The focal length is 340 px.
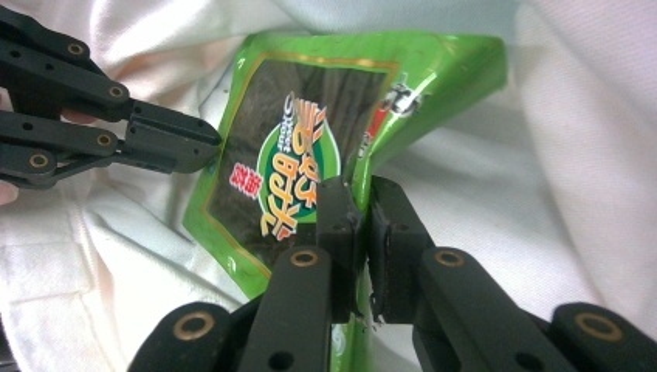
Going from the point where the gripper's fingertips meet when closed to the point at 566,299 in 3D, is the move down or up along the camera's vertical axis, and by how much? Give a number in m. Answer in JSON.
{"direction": "down", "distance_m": 0.033}

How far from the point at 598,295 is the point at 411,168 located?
0.257ft

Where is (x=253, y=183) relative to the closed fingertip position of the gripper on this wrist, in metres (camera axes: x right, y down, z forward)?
(-0.040, -0.007, 0.030)

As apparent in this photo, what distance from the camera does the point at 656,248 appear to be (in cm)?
9.7

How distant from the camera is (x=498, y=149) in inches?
5.23

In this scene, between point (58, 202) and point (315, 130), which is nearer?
point (315, 130)

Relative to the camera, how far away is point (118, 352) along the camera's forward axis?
14.1 cm

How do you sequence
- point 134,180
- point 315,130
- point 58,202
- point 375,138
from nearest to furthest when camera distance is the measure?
point 375,138 → point 315,130 → point 58,202 → point 134,180

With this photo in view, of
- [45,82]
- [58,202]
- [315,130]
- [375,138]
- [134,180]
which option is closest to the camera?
[375,138]

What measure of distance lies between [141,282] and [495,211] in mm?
149

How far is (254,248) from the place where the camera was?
132 millimetres

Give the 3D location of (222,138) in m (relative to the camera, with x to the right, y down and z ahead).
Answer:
(-0.053, -0.024, 0.170)

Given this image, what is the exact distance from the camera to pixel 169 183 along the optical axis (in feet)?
0.602

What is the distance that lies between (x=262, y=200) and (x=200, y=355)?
0.087 metres

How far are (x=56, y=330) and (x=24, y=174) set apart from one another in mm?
62

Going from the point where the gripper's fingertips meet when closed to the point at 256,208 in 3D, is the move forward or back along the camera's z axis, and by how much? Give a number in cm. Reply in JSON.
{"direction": "forward", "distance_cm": 2.4}

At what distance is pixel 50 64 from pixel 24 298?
0.093m

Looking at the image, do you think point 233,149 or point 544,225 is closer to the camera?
point 544,225

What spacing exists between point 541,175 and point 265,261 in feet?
0.349

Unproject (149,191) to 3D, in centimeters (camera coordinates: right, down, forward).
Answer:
(-9.5, 0.3, 17.9)

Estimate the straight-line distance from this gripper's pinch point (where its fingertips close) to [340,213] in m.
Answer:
0.032

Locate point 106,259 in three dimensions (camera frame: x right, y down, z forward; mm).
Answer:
(-100, 33, 150)

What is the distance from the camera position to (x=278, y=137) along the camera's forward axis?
135 millimetres

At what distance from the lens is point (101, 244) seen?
15.2 cm

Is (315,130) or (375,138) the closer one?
(375,138)

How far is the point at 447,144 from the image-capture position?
0.143 meters

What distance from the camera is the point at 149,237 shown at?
0.541 ft
